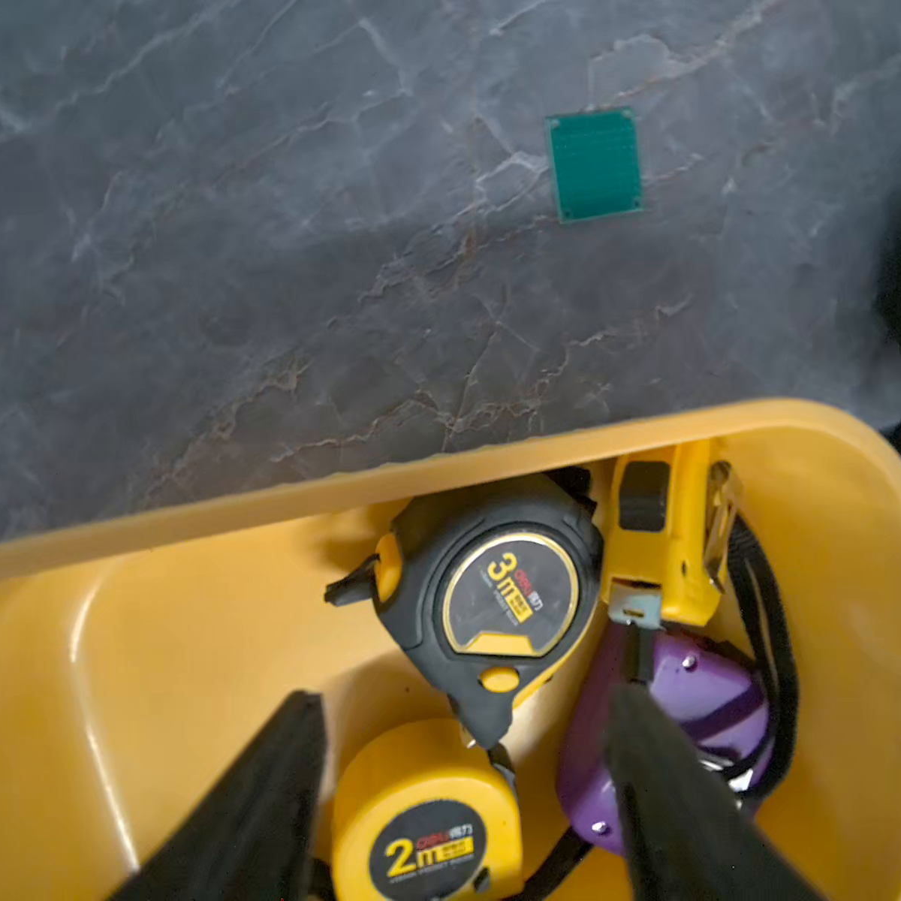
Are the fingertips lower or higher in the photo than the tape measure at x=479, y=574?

lower

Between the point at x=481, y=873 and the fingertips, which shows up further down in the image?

the point at x=481, y=873

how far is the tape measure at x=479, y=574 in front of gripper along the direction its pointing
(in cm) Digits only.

4.1

